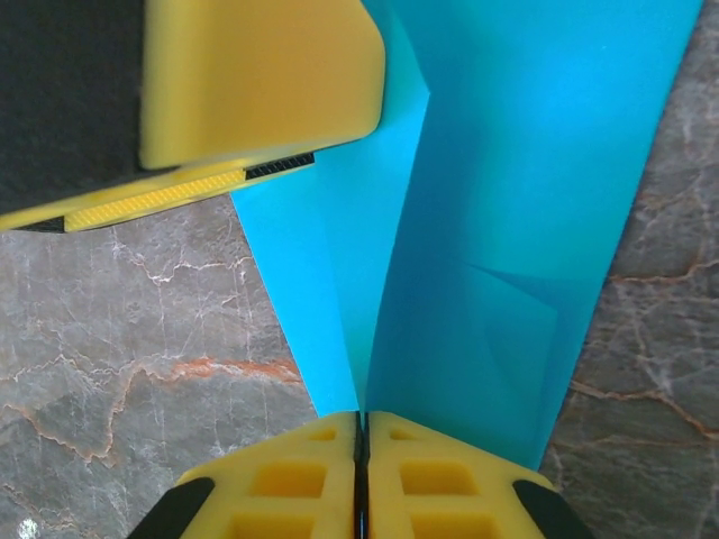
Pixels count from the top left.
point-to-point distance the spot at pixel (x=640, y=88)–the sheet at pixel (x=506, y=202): 0.026 m
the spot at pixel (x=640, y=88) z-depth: 0.067 m
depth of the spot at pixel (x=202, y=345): 0.129 m
